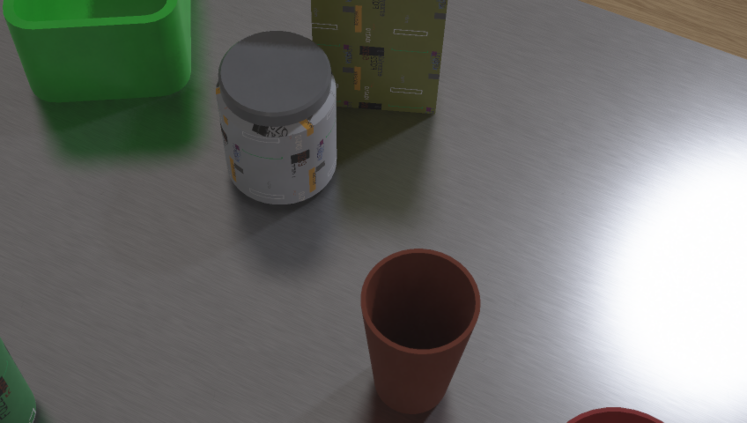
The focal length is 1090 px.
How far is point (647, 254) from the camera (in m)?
0.80
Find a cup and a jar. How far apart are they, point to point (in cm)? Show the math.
Cup: at (419, 318), depth ~ 72.3 cm
Jar: at (277, 116), depth ~ 73.1 cm
Difference across the image ~ 16.5 cm
Depth difference = 73.1 - 72.3 = 0.8 cm
Total distance = sqrt(difference across the image**2 + depth difference**2) = sqrt(16.5**2 + 0.8**2) = 16.5 cm
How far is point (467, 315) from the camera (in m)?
0.67
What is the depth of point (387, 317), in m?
0.71
